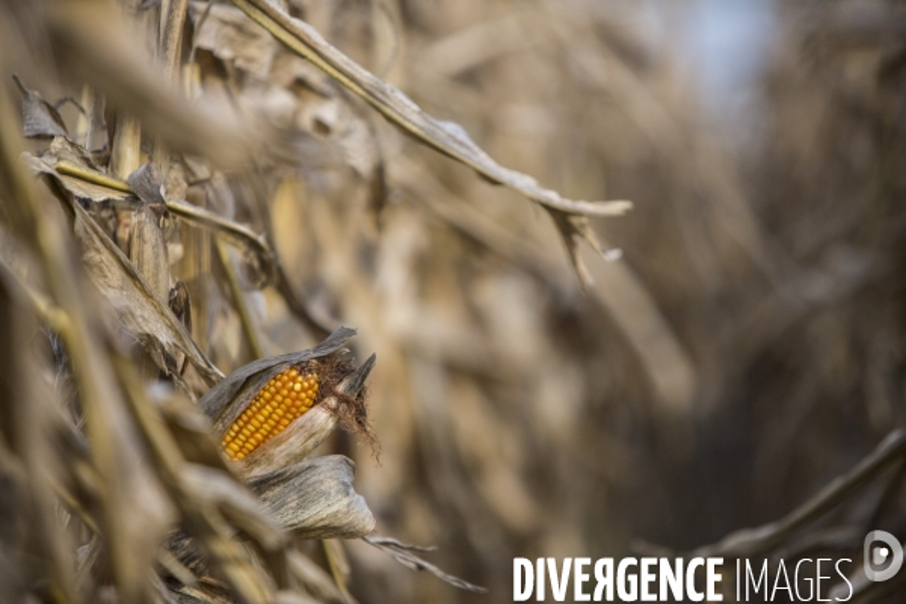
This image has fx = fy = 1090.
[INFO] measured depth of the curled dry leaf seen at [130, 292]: 0.790 m
